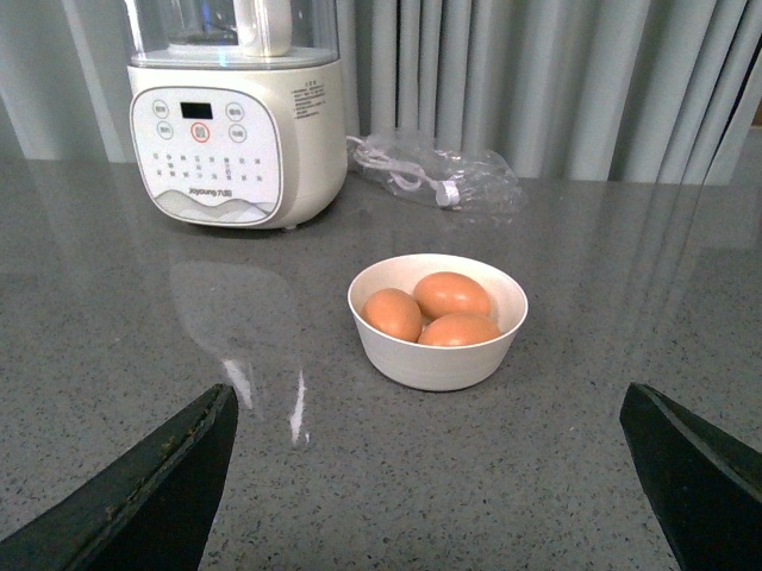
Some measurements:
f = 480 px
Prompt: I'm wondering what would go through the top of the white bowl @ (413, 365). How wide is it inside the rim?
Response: about 0.11 meters

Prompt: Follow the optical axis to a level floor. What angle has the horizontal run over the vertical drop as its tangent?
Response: about 60 degrees

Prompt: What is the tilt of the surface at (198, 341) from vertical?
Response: about 90 degrees

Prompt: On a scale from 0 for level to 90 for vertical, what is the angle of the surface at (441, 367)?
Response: about 76 degrees

